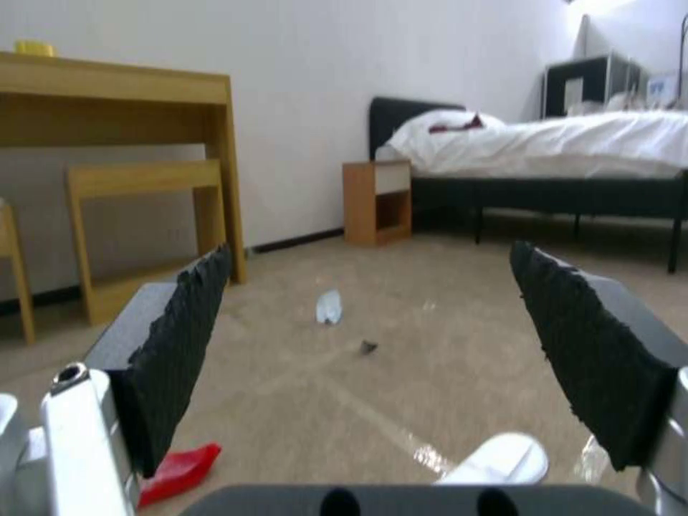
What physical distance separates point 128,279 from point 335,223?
4.880 ft

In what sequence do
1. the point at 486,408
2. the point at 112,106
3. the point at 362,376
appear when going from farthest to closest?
the point at 112,106, the point at 362,376, the point at 486,408

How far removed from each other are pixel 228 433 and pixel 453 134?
2083 mm

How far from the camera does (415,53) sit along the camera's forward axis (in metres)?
3.174

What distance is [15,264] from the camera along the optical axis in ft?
3.947

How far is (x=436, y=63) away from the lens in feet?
11.057

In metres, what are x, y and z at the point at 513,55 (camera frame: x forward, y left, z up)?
(4.297, -2.087, 1.889)

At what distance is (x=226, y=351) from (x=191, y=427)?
337 millimetres

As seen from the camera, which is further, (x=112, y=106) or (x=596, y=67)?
(x=596, y=67)

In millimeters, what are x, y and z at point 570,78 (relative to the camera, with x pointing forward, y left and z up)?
(4655, -3035, 1817)

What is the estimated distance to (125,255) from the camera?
1825 millimetres

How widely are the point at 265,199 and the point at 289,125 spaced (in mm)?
431

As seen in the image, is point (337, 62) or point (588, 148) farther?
point (337, 62)

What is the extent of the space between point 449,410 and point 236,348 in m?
0.696

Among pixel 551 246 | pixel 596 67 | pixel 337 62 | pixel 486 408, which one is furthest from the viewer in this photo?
pixel 596 67

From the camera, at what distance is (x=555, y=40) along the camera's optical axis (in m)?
5.017

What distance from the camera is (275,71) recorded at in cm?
232.0

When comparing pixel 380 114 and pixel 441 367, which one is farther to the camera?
pixel 380 114

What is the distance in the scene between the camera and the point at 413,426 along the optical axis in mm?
772

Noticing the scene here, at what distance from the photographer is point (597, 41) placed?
5.484 m

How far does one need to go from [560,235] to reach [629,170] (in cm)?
67.4

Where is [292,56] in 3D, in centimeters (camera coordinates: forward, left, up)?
(239.4, 36.3, 104.6)

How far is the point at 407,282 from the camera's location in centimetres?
166.2
